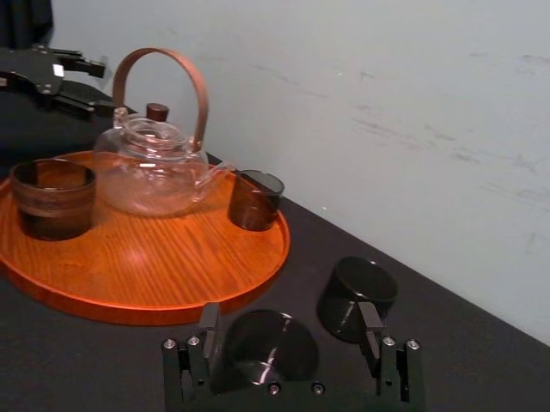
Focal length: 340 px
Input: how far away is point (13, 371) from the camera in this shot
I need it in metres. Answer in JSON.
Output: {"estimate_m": 0.224}
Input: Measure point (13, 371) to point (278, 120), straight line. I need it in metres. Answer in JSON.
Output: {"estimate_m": 0.463}
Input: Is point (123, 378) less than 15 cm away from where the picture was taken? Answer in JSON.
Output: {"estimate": false}
